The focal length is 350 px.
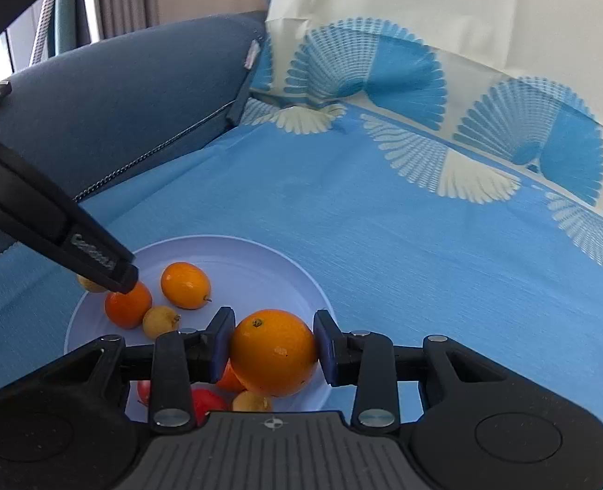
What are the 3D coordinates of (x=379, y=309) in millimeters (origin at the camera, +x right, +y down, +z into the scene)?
(63, 52, 275)

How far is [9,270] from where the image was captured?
21.9cm

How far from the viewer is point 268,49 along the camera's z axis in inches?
19.32

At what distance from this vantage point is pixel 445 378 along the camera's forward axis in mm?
72

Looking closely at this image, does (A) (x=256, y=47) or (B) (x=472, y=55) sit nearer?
(B) (x=472, y=55)

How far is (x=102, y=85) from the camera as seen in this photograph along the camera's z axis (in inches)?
11.63

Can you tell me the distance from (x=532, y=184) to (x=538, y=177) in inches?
1.05

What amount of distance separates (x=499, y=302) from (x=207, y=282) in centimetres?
25.8

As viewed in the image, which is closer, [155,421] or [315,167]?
[155,421]

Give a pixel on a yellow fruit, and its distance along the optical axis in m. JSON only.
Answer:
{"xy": [160, 321], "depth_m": 0.224}

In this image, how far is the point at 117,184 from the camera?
340mm

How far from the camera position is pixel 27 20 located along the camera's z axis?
0.58 metres

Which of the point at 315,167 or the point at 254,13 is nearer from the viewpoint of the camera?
the point at 315,167

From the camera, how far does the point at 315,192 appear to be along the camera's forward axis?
0.38 m

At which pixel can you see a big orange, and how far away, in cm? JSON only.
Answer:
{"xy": [274, 352], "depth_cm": 11.2}

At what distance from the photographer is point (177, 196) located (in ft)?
1.12

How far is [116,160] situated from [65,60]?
0.476 ft

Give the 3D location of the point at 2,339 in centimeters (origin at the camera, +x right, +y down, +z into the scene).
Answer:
(-23.2, 7.7, 19.0)

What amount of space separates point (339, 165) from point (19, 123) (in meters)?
0.35
